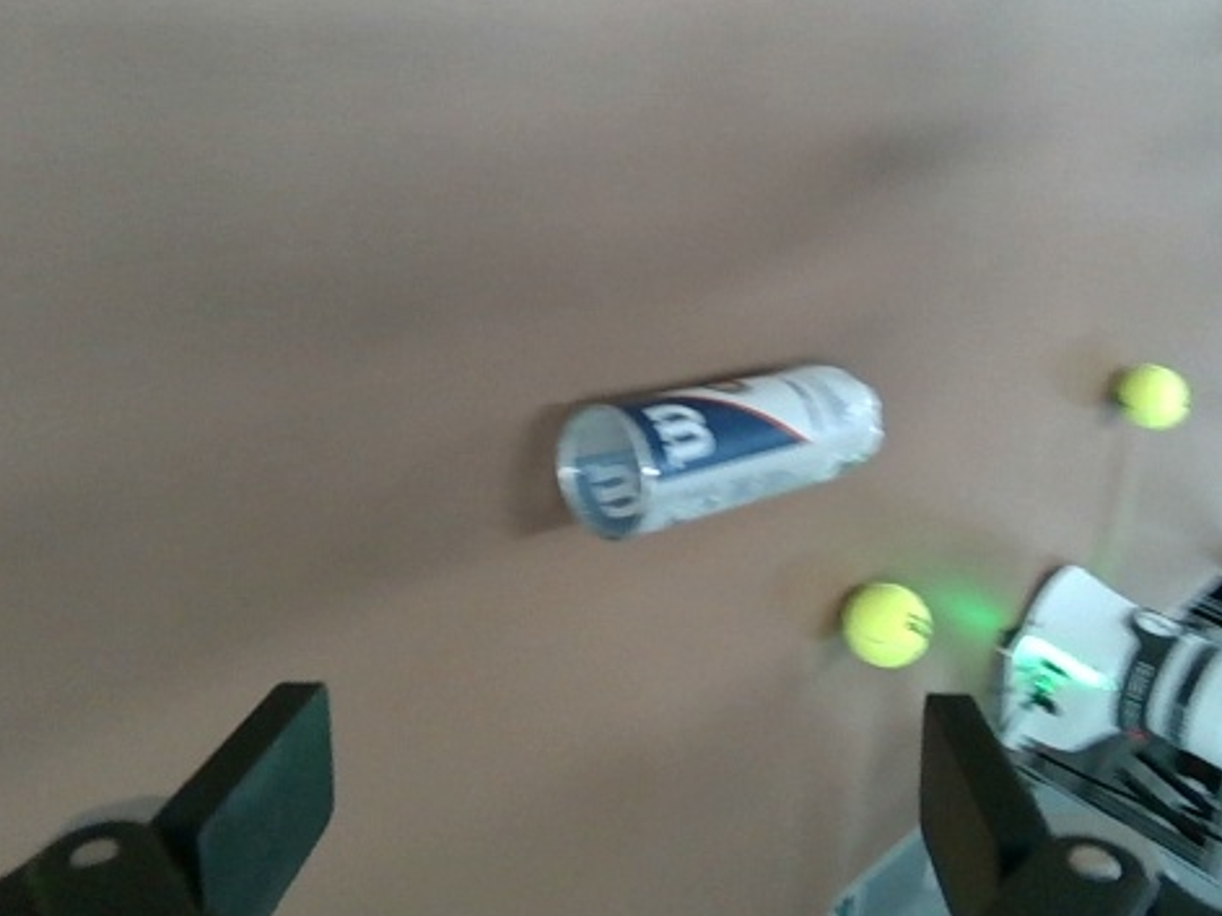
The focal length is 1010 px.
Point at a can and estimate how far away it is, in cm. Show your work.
Pixel: (678, 455)
Edges: (709, 386), (731, 506)
Size in the image = sqrt((731 - 709)^2 + (506 - 386)^2) = 122 px
Physical size: about 7.2 cm
Depth = focal length * physical size / size in the image = 1010 * 7.2 / 122 = 59.6 cm
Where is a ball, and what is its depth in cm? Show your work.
Pixel: (886, 618)
Edges: (844, 615), (930, 636)
Size in the image = sqrt((930 - 844)^2 + (636 - 615)^2) = 89 px
Physical size: about 7.0 cm
Depth = focal length * physical size / size in the image = 1010 * 7.0 / 89 = 79.4 cm
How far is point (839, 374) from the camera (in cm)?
67.6
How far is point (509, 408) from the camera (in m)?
0.54
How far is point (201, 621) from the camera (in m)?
0.45
